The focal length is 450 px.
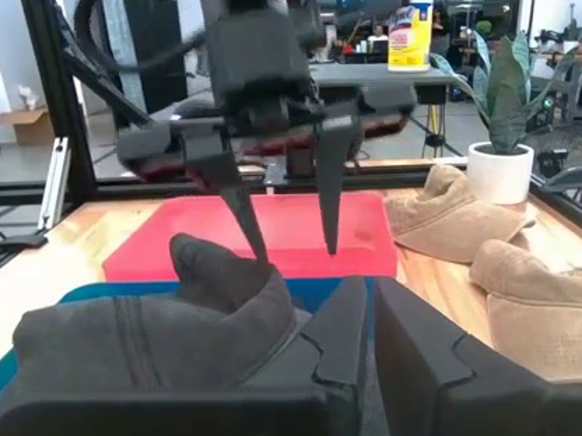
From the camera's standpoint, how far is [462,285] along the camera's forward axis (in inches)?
17.97

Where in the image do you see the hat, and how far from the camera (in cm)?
[213,278], 29.6 cm

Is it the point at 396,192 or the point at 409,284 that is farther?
the point at 396,192

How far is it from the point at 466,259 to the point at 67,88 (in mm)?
626

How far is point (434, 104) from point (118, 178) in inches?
28.32

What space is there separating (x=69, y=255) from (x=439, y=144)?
120.1cm

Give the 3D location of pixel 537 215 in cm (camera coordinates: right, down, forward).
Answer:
(34.5, -0.3, 60.3)

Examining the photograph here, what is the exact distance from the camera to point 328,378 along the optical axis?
60 mm

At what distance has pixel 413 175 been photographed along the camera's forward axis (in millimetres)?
762

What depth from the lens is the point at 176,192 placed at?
775 millimetres

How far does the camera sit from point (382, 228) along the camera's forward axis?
1.526 feet

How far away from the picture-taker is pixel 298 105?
27.1cm

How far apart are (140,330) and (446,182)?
18.84 inches

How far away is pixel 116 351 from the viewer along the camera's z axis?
0.688ft

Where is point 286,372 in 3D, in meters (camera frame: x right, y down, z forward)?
(0.000, 0.021, 0.061)

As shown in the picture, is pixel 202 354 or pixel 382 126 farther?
pixel 382 126

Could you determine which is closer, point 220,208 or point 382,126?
point 382,126

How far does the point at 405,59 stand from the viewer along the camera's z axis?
112.9cm
